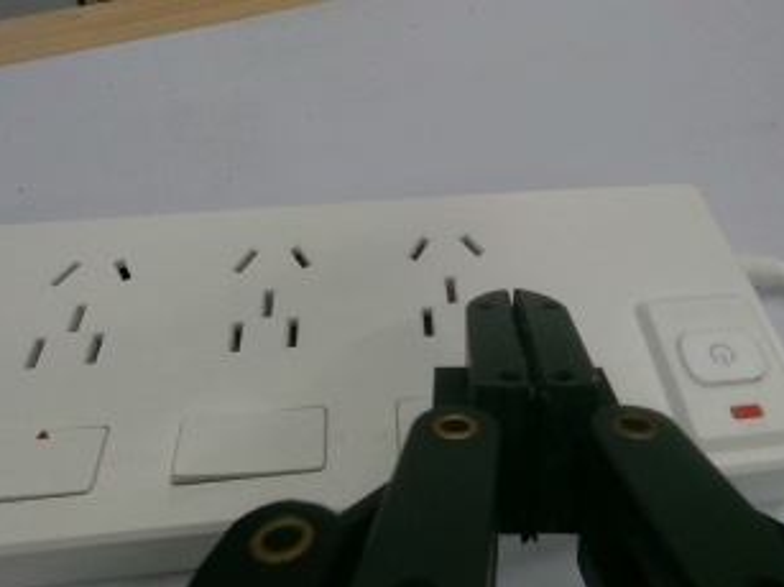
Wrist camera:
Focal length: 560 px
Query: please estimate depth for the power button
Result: 12.6cm
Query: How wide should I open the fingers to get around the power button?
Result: 1.7cm
